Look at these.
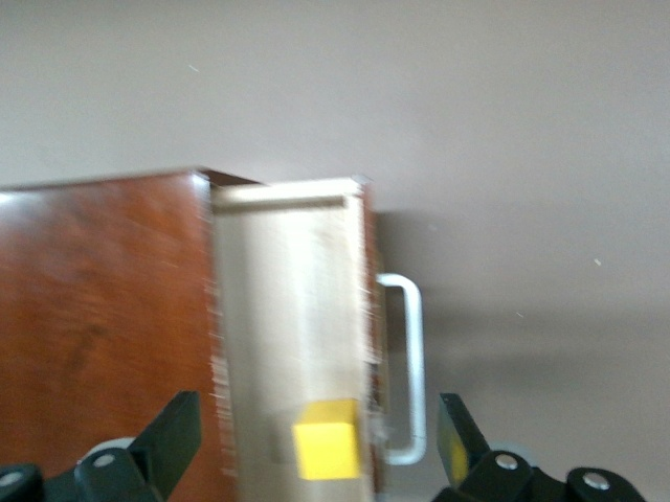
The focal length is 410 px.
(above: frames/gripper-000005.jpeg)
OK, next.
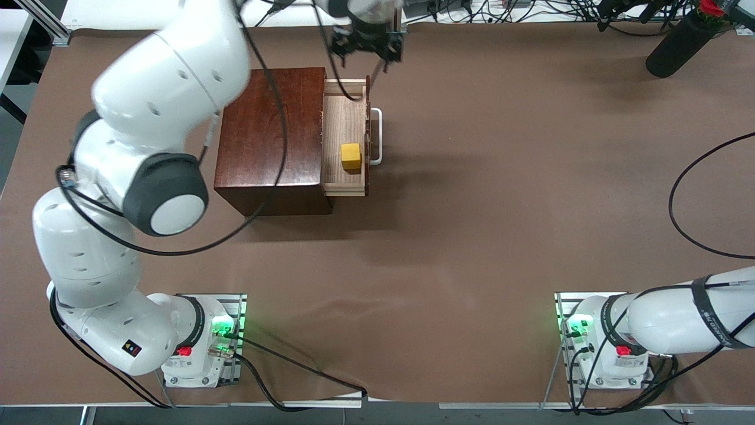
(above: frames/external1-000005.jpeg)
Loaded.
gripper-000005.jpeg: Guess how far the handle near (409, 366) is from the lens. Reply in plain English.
About 498 millimeters from the camera.
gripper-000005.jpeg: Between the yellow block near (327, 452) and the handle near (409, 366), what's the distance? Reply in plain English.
approx 183 millimeters
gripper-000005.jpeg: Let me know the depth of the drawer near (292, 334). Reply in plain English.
I'd estimate 379 millimeters.
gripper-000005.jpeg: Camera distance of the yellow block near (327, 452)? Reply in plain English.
About 347 millimeters.
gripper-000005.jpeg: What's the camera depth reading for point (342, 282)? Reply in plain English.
Looks like 377 millimeters.
